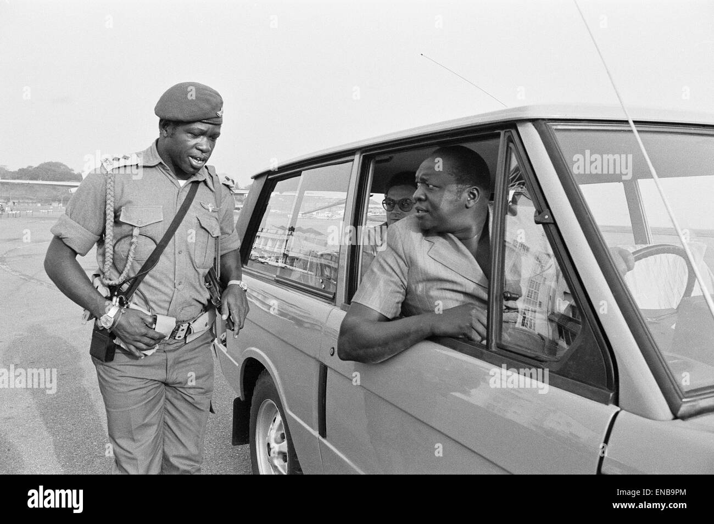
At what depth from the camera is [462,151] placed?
195 centimetres

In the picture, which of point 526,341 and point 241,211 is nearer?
point 526,341

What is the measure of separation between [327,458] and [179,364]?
0.76m

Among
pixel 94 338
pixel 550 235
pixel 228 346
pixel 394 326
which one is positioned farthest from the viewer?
pixel 228 346

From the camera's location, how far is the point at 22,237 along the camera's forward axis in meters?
19.8

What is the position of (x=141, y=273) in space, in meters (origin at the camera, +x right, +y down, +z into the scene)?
(-0.88, 0.05, 2.13)

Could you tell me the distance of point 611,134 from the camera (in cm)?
158

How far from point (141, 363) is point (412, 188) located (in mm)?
1779

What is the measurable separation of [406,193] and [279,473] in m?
1.75

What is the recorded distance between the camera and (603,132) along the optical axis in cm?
156

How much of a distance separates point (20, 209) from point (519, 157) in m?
49.0

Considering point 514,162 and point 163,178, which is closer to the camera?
point 514,162

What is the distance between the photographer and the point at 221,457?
3.50m

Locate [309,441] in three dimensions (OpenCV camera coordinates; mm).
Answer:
(-217, 820, 2396)

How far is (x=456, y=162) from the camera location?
6.32 ft

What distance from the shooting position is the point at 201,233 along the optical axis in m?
2.34

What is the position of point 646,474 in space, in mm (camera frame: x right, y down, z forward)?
(621, 456, 1124)

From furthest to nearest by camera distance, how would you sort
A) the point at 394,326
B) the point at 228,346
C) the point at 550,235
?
the point at 228,346 → the point at 394,326 → the point at 550,235

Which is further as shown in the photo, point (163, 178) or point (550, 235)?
point (163, 178)

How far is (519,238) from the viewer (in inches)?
65.3

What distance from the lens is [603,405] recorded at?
1.24 meters

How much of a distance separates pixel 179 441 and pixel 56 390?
2933mm

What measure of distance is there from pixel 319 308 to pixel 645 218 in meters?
1.43
